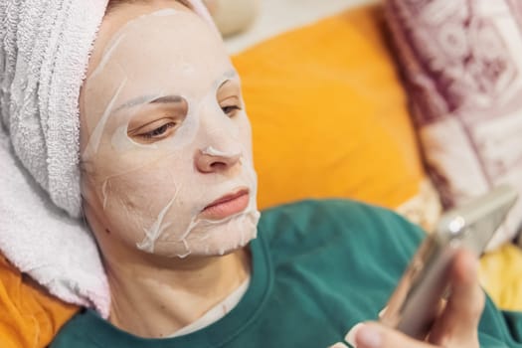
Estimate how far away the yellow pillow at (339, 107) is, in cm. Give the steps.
Opposite edges: (359, 7), (395, 208)
Actual span ≈ 19.0 cm
Span in the image = √((395 - 359)² + (208 - 7)²) = 204 px
Focal length ≈ 1180 px
Depth = focal length × actual span / span in the image = 1180 × 19.0 / 204 = 109.9 cm
